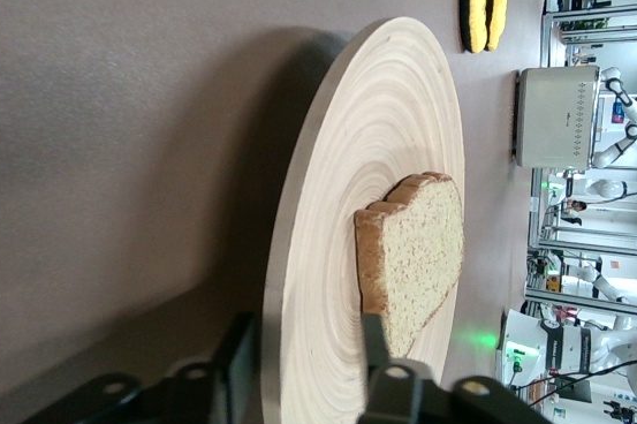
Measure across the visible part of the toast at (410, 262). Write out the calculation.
True span ≈ 12.0 cm
Opposite edges: (406, 177), (414, 341)
Apparent span = sqrt((414 - 406)^2 + (341 - 177)^2) = 164 px
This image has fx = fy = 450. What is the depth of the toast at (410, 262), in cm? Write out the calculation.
Depth = focal length * true span / apparent span = 450 * 12.0 / 164 = 32.9 cm
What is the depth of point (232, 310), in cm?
20.2
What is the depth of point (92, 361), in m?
0.143
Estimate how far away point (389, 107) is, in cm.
28.5
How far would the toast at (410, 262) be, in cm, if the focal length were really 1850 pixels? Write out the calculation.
Depth = focal length * true span / apparent span = 1850 * 12.0 / 164 = 135.4 cm
